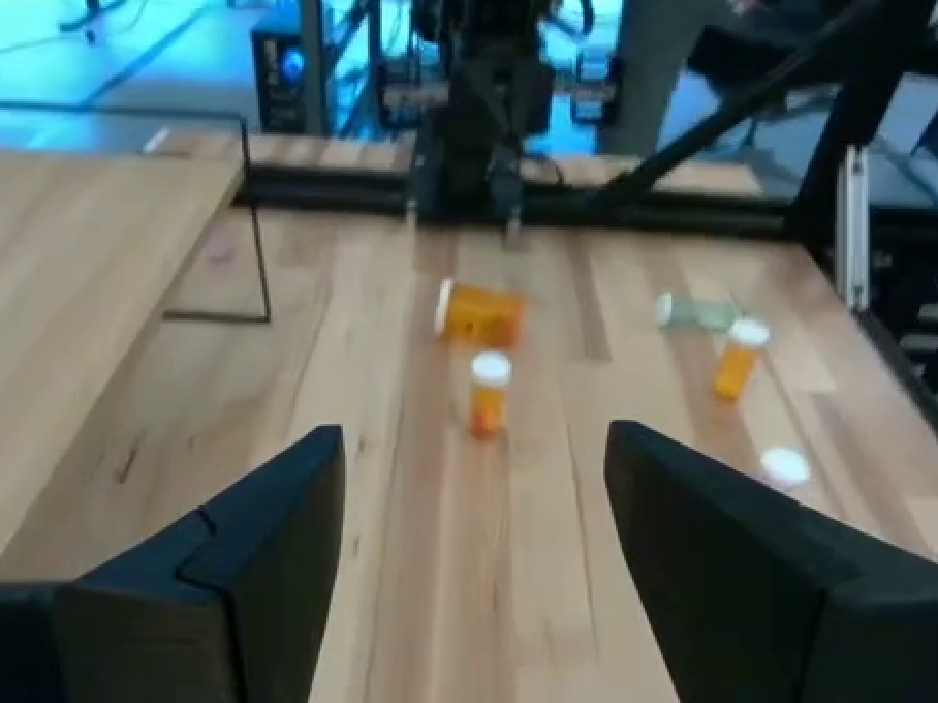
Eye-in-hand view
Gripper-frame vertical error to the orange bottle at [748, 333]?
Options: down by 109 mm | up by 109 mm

down by 109 mm

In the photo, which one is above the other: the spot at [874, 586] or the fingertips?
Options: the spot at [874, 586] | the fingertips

the fingertips

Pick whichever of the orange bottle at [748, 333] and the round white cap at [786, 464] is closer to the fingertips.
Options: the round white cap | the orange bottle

the round white cap

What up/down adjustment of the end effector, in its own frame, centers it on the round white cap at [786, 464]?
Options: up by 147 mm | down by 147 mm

down by 147 mm

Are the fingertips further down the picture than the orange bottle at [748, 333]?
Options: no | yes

yes

